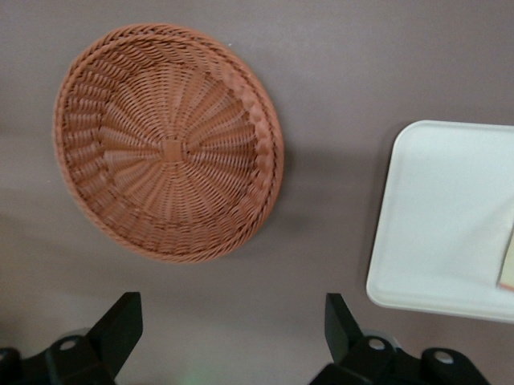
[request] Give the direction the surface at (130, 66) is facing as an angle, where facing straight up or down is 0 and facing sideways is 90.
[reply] 53 deg.
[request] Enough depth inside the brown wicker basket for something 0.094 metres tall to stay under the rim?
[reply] No.
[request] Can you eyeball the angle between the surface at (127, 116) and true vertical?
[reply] 89 deg.
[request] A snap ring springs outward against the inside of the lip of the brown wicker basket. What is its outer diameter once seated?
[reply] 0.273 metres.
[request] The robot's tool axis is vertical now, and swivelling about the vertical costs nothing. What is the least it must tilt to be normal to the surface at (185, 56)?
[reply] 62 deg.
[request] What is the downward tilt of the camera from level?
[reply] 71 deg.
